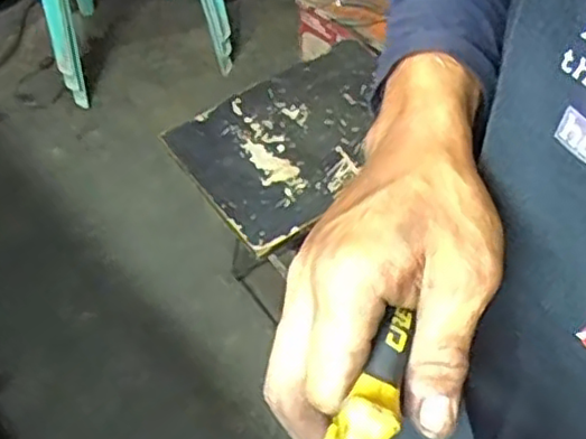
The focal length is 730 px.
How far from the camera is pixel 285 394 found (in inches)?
11.57

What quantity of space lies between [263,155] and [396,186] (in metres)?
0.84

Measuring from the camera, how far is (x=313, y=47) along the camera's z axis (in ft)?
5.05

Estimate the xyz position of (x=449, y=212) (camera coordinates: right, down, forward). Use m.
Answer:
(0.061, -0.003, 0.286)

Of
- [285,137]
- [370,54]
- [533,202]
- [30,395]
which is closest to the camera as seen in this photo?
[533,202]

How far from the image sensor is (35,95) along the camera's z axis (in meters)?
2.08

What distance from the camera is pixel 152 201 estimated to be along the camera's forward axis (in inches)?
63.43

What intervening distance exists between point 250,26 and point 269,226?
1.27m

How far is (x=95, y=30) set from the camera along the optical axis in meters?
2.18

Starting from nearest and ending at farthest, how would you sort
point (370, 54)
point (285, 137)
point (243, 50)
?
point (285, 137)
point (370, 54)
point (243, 50)

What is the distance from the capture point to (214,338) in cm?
148.5

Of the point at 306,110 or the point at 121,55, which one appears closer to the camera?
the point at 306,110

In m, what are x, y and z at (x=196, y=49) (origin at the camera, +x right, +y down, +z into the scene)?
(-0.263, -0.463, 2.005)

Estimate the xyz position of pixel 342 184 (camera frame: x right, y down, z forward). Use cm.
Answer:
(7.3, -5.2, 108.3)

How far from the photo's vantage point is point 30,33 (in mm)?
2188

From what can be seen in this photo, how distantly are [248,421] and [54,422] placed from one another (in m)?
0.36

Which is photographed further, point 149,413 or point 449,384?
point 149,413

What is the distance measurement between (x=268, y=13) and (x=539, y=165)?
198.0cm

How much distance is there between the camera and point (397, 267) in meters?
0.28

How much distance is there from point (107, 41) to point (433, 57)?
2.00 meters

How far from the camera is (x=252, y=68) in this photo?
211.9 cm

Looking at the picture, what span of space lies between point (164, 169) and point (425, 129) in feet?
4.55

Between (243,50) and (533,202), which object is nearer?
(533,202)
